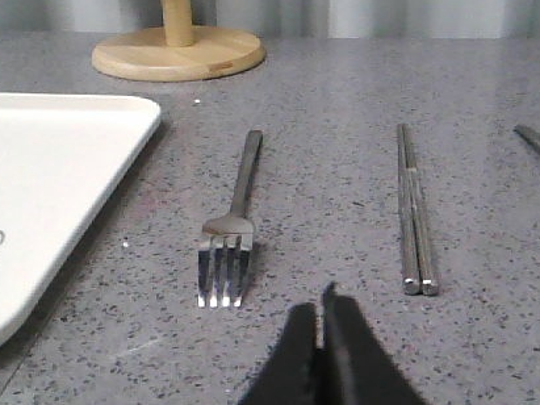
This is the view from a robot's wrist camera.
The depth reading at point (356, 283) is 28 centimetres.
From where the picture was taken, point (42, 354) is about 25 centimetres away.
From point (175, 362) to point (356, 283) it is 8 centimetres.
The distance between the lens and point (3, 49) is 61 centimetres.
